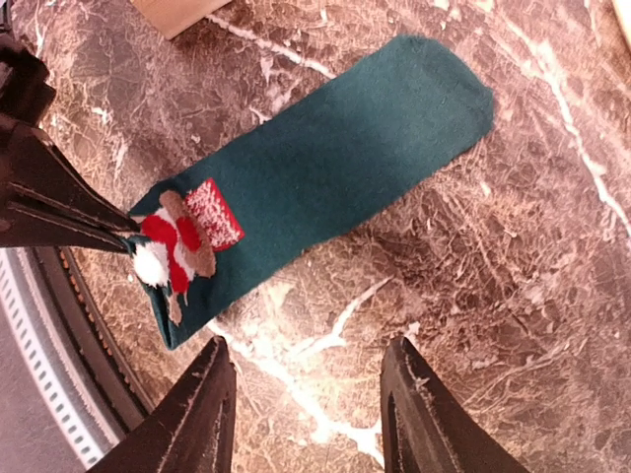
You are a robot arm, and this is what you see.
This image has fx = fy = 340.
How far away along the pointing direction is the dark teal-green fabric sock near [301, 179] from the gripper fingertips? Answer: 12.5 cm
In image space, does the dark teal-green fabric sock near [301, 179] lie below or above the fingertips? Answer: above
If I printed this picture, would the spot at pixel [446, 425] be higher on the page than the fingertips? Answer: no
